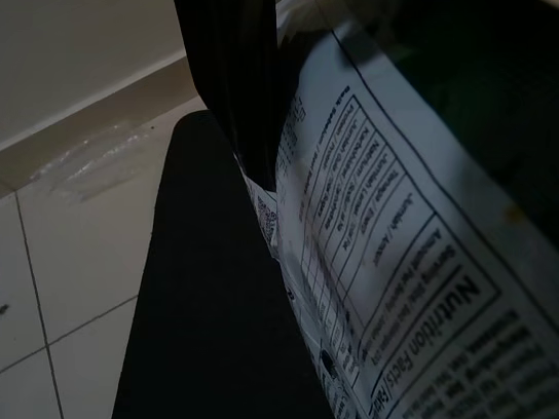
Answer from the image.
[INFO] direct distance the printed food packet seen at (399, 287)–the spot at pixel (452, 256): 11 mm.
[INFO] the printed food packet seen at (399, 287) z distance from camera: 71 mm.
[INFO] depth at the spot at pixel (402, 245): 69 mm.
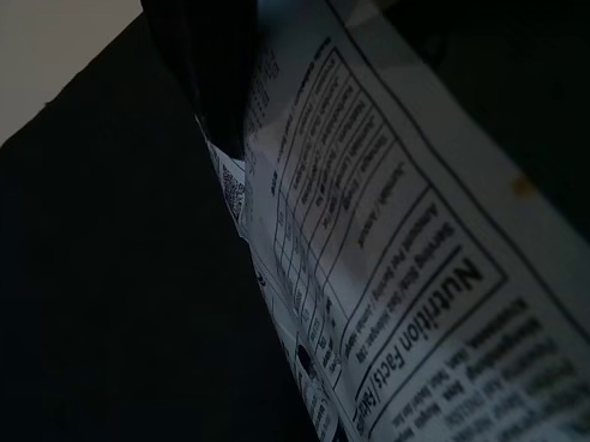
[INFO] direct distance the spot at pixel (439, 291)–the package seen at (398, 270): 6 mm.
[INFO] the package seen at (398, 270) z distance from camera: 69 mm.
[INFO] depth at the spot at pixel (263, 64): 75 mm.
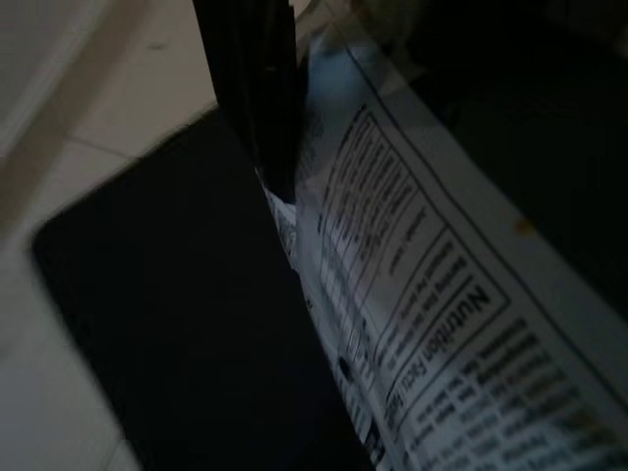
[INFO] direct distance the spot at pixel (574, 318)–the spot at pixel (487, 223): 18 mm.
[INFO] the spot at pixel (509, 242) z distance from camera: 61 mm.
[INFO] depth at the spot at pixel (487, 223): 63 mm.
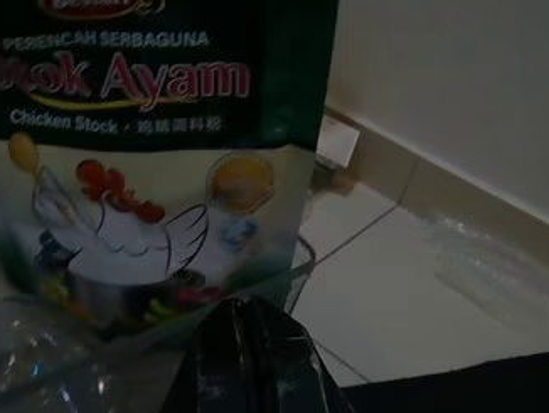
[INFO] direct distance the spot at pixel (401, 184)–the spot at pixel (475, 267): 180 mm.
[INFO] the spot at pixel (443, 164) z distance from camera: 1116 mm.
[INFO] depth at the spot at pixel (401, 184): 1161 mm.
